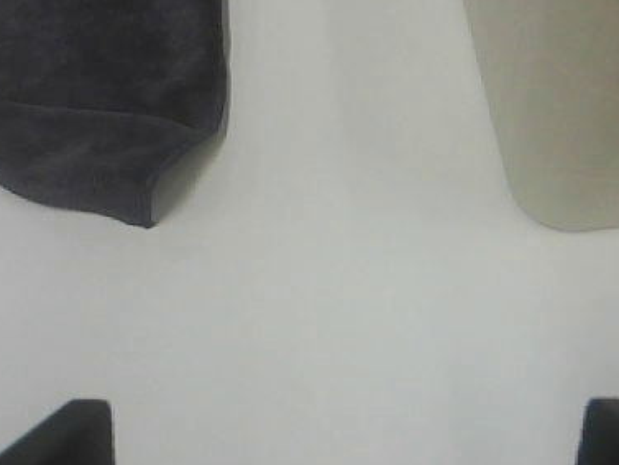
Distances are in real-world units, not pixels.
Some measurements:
Input: How far is the spot at <150, 373> to the spot at <20, 396>? Tell me briefly.
Output: The distance is about 0.062 m.
Input: When you look at this photo, can you tell me which of the two, the spot at <150, 373> or the spot at <376, 89>, is positioned farther away from the camera that took it? Tell me briefly.
Output: The spot at <376, 89> is the farther one.
Input: How far is the spot at <176, 188> from me, looking through this camera? Tell me briefly.
Output: Estimated at 0.447 m.
Input: Depth of the spot at <609, 429> from the viewer? Tell me briefly.
Output: 0.105 m.
Input: Which is nearer in depth, the spot at <20, 396> or the spot at <125, 9>? Tell me briefly.
Output: The spot at <20, 396> is the nearer one.
